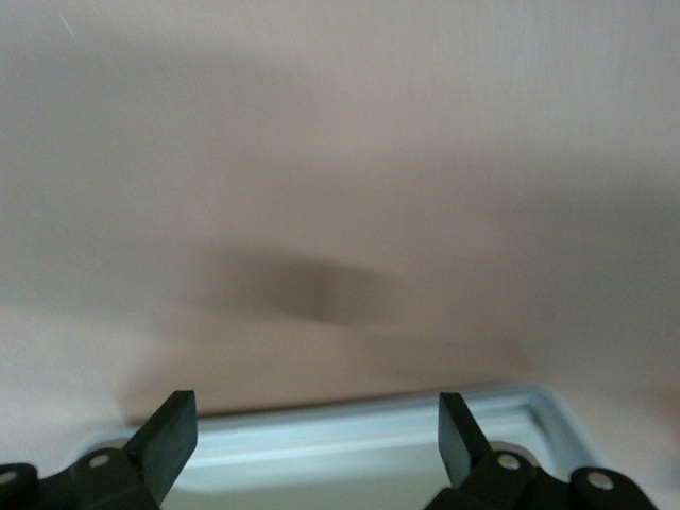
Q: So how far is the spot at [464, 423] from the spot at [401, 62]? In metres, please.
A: 0.140 metres.
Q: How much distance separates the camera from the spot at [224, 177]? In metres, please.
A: 0.193 metres.
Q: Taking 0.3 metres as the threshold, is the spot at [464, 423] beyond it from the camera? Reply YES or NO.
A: NO.
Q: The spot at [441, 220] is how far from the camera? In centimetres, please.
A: 20.1 centimetres.
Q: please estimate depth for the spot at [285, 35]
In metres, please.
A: 0.166 metres.
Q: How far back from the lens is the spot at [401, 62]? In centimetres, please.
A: 17.0 centimetres.
